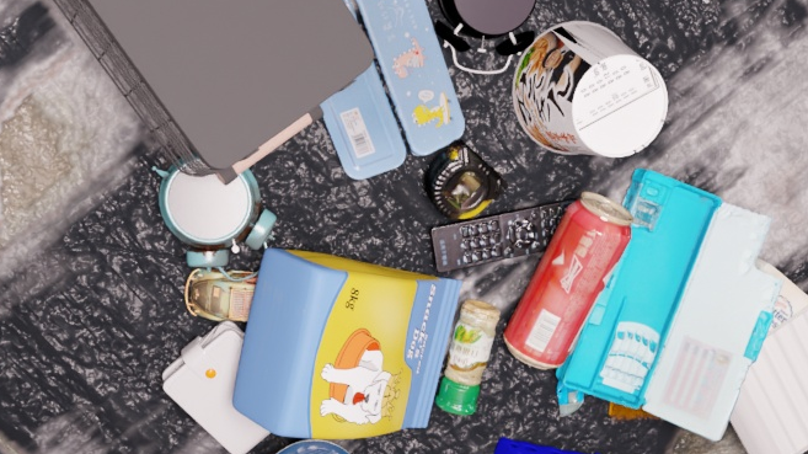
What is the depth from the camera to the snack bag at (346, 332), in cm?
104.4
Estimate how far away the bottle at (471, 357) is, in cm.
111.1
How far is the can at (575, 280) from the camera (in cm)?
107.9
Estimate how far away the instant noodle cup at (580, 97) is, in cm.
100.8
